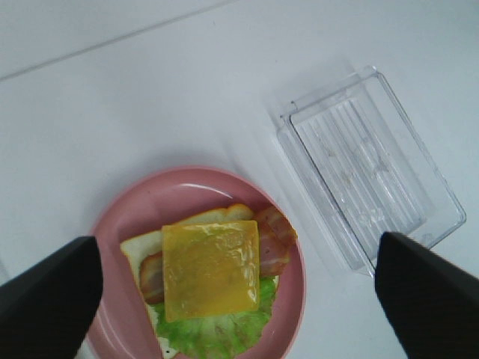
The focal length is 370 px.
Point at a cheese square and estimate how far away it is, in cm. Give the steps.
Location: (210, 258)
Edges: (163, 273), (259, 267)
Size in pixels = √((259 − 163)² + (273 − 267)²) = 96 px
Physical size ≈ 8.6 cm
Distance = focal length × physical size / size in pixels = 370 × 8.6 / 96 = 33.1 cm
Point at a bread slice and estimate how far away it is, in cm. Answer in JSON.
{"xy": [138, 247], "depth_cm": 33.3}
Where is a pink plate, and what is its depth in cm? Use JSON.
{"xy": [172, 194], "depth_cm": 36.4}
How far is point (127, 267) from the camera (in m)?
0.347
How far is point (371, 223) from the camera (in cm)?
42.6
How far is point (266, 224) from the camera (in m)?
0.356
